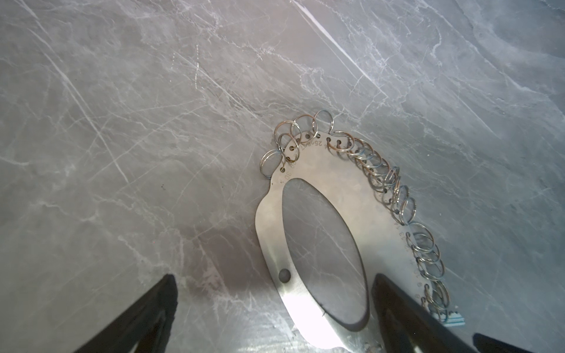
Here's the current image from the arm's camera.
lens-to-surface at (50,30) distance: 16.0 centimetres
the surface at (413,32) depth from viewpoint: 22.0 centimetres
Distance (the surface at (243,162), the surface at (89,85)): 13.2 centimetres
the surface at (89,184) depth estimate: 14.2 centimetres
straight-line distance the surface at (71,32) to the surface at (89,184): 12.2 centimetres
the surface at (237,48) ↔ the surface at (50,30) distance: 14.9 centimetres
